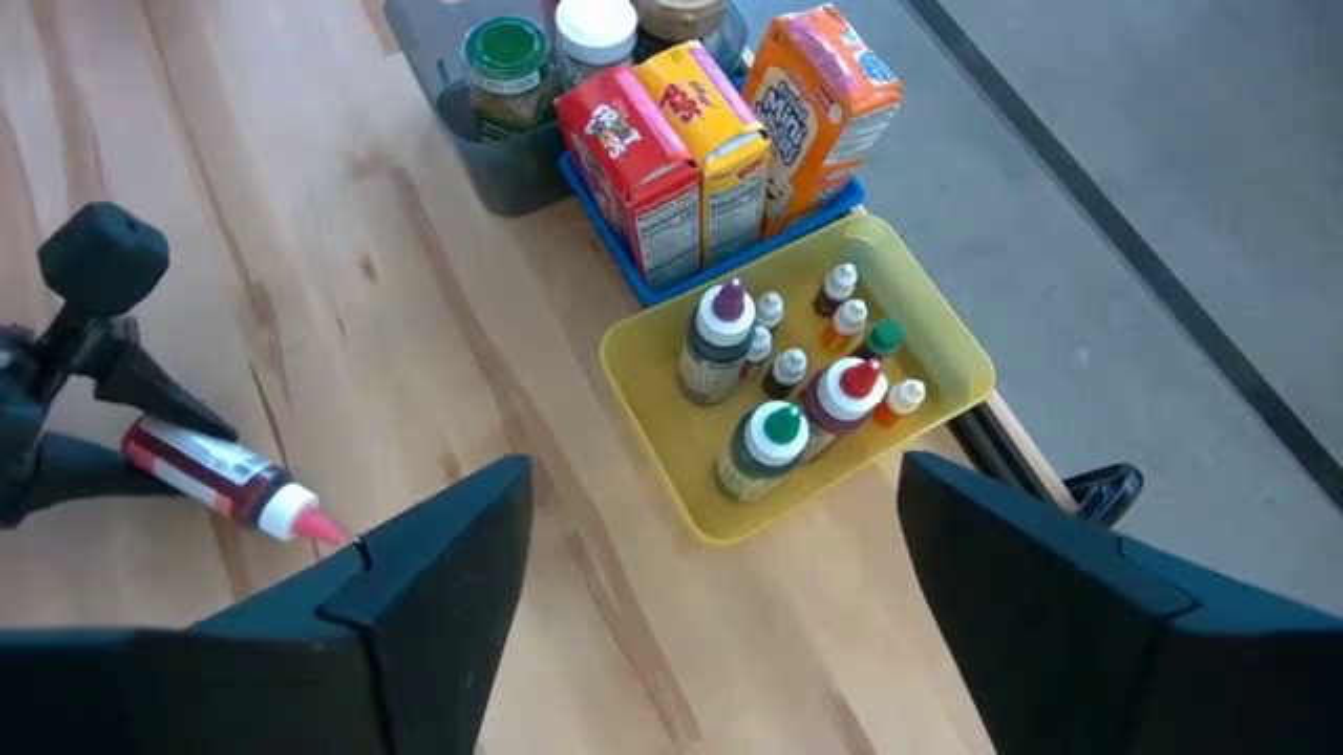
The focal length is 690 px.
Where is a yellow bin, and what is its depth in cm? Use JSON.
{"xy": [683, 430], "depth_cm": 40.9}
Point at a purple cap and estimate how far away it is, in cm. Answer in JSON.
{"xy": [729, 303], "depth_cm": 32.0}
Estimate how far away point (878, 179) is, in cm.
154.6
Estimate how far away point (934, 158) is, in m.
1.584
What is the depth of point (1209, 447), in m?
1.368
